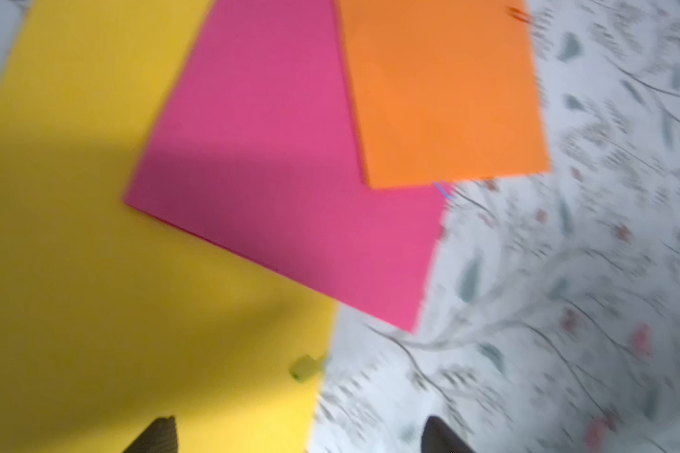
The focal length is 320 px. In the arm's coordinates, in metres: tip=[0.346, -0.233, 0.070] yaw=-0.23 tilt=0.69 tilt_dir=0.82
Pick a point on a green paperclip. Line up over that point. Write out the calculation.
Green paperclip: pixel (305, 367)
Where the gripper would land: (255, 390)
Offset right in the image ≈ 0.022 m
Offset up in the image ≈ 0.007 m
Image right, in the arm's axes = (cos(yaw), sin(yaw)) = (cos(-0.23), sin(-0.23)) = (0.974, -0.228)
Image up, in the arm's axes = (-sin(yaw), cos(yaw)) = (0.228, 0.974)
Move = offset right * image right + offset up * image up = 0.022 * (0.974, -0.228) + 0.007 * (0.228, 0.974) = (0.023, 0.002) m
Target = tip + move = (0.346, -0.233) + (0.023, 0.002) = (0.369, -0.231) m
Length of the move = sqrt(0.023^2 + 0.002^2) = 0.023 m
Lined up before the move (within 0.02 m)? 0.023 >= 0.02, so no
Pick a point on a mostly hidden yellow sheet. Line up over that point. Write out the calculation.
Mostly hidden yellow sheet: pixel (63, 289)
Where the gripper would land: (255, 390)
Offset right in the image ≈ -0.073 m
Offset up in the image ≈ 0.040 m
Image right, in the arm's axes = (cos(yaw), sin(yaw)) = (cos(-0.23), sin(-0.23)) = (0.974, -0.228)
Image up, in the arm's axes = (-sin(yaw), cos(yaw)) = (0.228, 0.974)
Move = offset right * image right + offset up * image up = -0.073 * (0.974, -0.228) + 0.040 * (0.228, 0.974) = (-0.062, 0.056) m
Target = tip + move = (0.346, -0.233) + (-0.062, 0.056) = (0.284, -0.177) m
Length of the move = sqrt((-0.062)^2 + 0.056^2) = 0.084 m
Lined up before the move (within 0.02 m)? 0.084 >= 0.02, so no
